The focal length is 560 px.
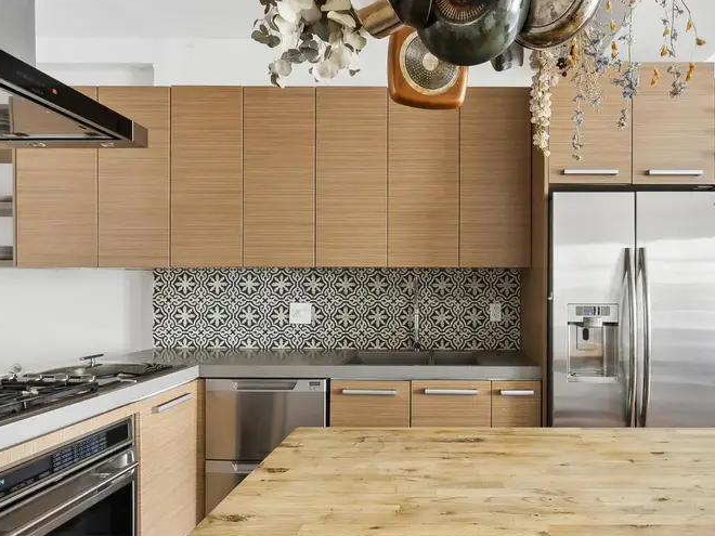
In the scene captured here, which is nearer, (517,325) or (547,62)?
(547,62)

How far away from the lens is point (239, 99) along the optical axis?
3221 mm

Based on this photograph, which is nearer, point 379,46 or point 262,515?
point 262,515

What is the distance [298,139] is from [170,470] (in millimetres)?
1831

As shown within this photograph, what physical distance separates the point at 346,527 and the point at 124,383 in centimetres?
162

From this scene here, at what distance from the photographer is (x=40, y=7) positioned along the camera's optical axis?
124 inches

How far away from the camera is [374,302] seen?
11.2 ft

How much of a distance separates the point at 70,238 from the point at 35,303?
574 millimetres

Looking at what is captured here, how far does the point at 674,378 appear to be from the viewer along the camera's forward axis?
258 cm

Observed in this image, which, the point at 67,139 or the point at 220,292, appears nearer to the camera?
the point at 67,139

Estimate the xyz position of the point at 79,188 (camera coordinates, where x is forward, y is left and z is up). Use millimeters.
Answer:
(3237, 1524, 429)

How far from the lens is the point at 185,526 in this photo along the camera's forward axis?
273 cm

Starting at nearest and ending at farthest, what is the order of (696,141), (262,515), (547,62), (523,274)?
(262,515)
(547,62)
(696,141)
(523,274)

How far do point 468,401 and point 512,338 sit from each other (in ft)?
2.47

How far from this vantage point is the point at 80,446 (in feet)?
6.47

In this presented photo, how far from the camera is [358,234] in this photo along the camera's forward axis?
3.14 meters

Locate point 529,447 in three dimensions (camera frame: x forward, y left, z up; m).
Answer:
(1.41, -0.45, -0.47)

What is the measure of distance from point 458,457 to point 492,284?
2.13 m

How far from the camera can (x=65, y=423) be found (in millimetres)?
1901

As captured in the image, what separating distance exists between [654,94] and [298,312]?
7.43 feet

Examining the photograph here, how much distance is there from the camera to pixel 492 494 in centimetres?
109

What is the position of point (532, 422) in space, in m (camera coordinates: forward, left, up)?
(2.70, -0.87, -0.77)

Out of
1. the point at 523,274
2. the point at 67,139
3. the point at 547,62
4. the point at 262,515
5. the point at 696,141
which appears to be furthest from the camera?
the point at 523,274
